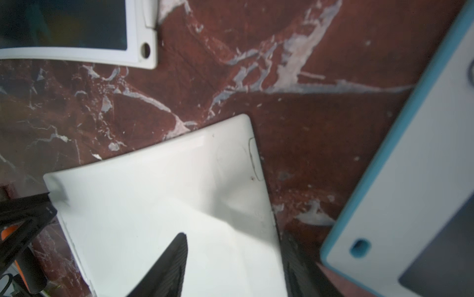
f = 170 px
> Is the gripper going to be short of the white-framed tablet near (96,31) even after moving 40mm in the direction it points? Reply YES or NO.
YES
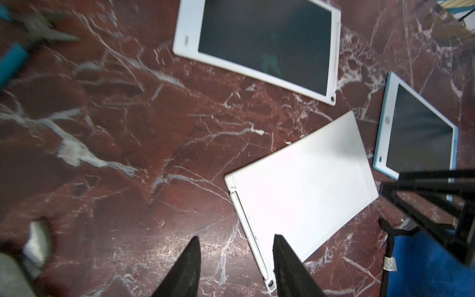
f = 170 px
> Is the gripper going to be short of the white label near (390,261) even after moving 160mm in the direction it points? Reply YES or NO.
NO
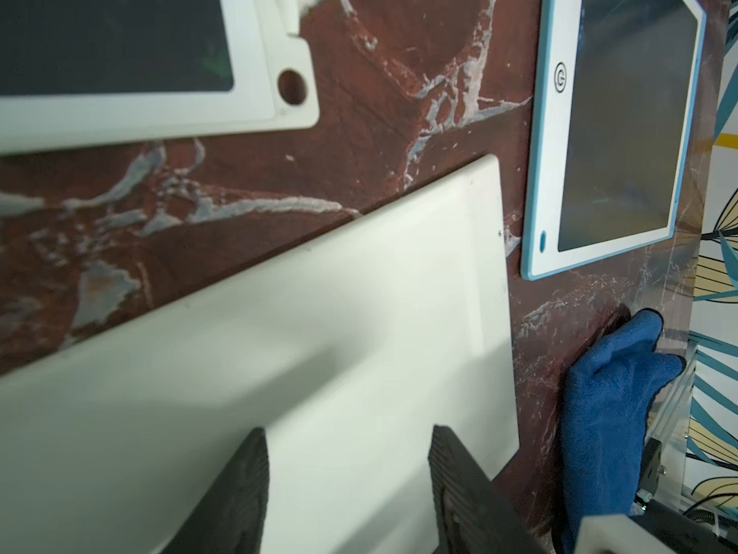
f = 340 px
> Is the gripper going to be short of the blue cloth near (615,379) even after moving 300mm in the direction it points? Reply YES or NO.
NO
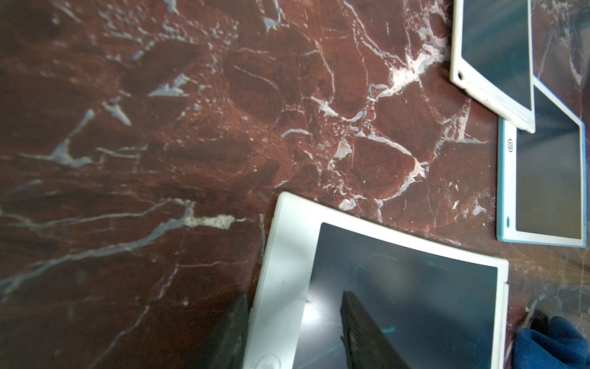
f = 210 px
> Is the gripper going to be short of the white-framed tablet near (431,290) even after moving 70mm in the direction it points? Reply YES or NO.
NO
